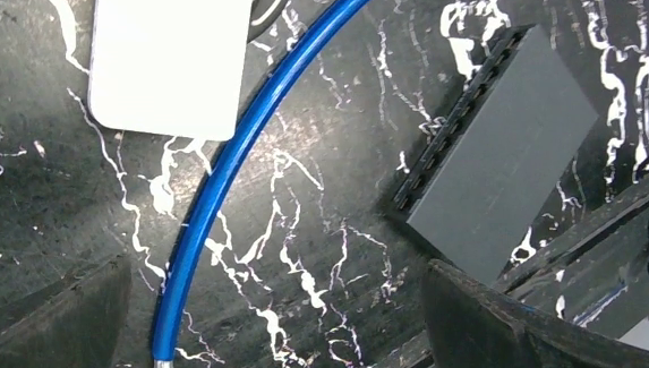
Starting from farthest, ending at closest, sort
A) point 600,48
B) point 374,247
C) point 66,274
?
point 600,48 → point 374,247 → point 66,274

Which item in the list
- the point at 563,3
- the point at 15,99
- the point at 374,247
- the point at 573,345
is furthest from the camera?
the point at 563,3

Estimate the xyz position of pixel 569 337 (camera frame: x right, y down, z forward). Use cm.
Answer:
(4.3, 2.7, 8.8)

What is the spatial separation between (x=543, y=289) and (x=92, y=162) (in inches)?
15.10

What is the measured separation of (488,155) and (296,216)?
0.14m

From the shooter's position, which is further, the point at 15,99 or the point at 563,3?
the point at 563,3

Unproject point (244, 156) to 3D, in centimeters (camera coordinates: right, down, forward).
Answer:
(-4.4, -1.5, 26.7)

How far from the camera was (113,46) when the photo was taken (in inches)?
8.33

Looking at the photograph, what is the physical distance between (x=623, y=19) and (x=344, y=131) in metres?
0.27

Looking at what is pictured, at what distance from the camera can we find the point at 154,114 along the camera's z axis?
0.23 metres

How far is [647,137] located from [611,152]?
51 millimetres

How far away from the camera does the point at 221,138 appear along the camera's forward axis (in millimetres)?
245

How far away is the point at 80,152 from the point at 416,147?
20.9cm

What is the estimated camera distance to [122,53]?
0.21 metres

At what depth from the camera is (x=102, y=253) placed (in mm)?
246

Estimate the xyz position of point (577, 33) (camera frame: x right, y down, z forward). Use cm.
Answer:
(19.2, -11.4, 39.6)

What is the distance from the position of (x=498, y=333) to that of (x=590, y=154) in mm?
386

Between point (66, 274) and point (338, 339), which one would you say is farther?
point (338, 339)

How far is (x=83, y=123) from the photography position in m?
0.23

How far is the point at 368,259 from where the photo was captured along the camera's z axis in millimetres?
334

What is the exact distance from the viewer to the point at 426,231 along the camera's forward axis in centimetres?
32.2

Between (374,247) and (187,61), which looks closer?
(187,61)

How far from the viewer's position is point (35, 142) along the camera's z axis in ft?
0.73
